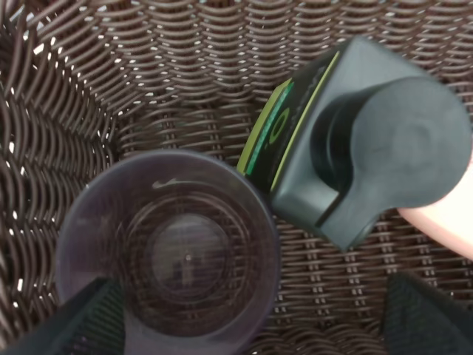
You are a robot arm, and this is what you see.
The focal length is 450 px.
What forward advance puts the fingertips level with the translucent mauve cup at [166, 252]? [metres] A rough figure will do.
0.10m

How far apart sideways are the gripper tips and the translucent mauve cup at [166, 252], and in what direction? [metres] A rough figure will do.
0.04m to the left

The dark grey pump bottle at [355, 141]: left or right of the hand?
Right

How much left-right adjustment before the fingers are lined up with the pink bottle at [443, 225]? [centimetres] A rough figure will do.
9cm to the right

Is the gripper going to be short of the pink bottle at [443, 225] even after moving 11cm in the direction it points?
Nope

